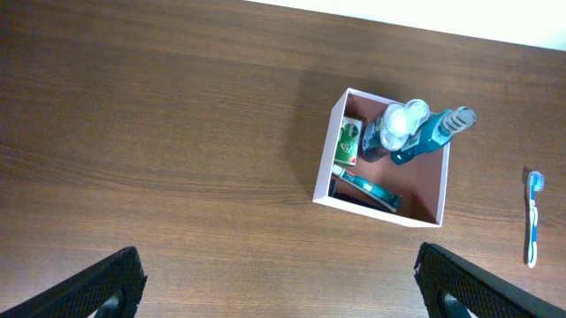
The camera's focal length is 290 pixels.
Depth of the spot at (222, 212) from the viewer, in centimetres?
about 50 centimetres
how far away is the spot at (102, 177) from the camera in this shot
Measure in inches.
about 19 inches
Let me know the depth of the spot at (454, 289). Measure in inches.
about 3 inches
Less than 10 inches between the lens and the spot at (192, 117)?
no
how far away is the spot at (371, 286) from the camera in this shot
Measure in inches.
about 20 inches
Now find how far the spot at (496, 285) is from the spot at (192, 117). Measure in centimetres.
about 53 centimetres
